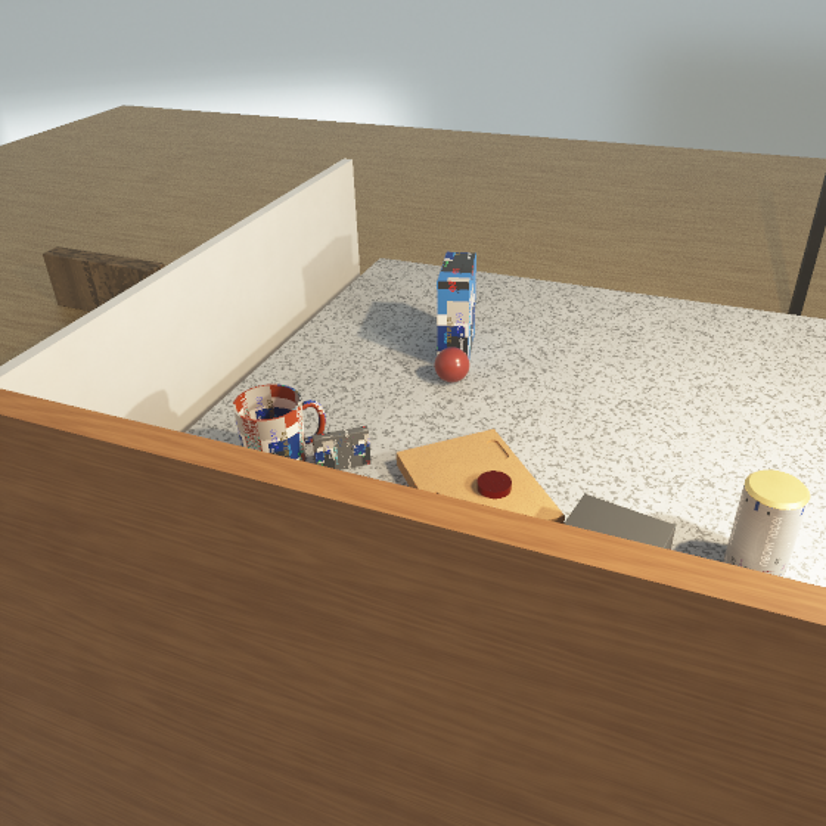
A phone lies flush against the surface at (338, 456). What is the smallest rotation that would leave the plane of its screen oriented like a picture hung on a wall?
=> around 0°
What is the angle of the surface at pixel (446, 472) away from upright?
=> around 90°
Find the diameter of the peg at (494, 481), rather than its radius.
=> around 4.4 cm
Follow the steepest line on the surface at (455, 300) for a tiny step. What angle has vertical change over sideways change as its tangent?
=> around 90°
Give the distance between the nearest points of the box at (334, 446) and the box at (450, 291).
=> around 27.6 cm
